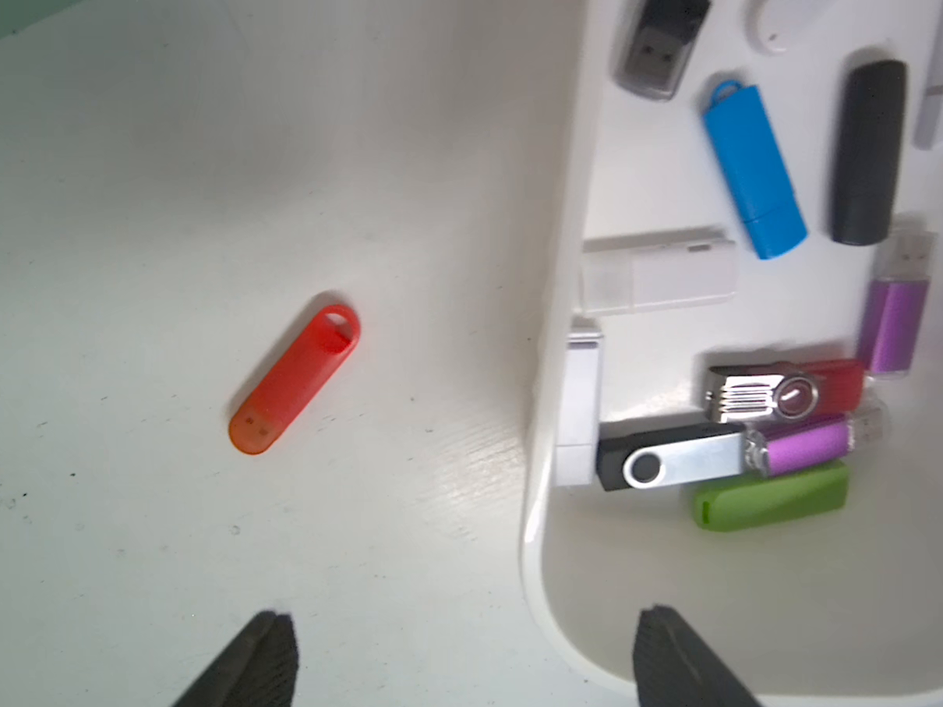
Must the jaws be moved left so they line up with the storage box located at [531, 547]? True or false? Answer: False.
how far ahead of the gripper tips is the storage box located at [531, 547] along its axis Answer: 3.7 centimetres.
